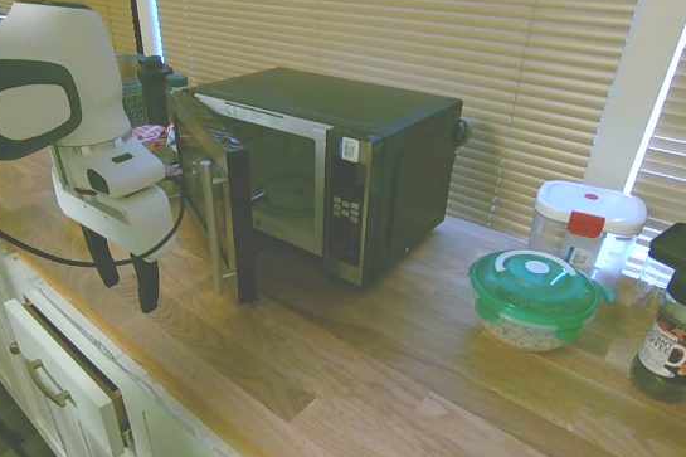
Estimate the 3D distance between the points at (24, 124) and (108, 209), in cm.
14.3
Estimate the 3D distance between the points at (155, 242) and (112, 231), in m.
0.070
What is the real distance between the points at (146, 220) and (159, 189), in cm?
3.8
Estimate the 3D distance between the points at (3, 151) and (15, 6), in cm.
13.6
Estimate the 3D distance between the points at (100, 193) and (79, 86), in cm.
11.0
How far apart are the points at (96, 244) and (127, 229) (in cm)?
12.1
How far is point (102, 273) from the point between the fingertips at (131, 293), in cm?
4.8
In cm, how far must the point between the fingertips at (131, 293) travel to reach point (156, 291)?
5.5
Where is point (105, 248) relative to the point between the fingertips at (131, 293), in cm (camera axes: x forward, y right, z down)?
-0.4, -3.3, -5.9
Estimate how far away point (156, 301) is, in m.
0.616
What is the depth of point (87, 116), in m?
0.485
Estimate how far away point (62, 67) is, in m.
0.441
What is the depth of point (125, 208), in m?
0.500
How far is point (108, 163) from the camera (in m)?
0.500
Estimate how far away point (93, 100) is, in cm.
48.3
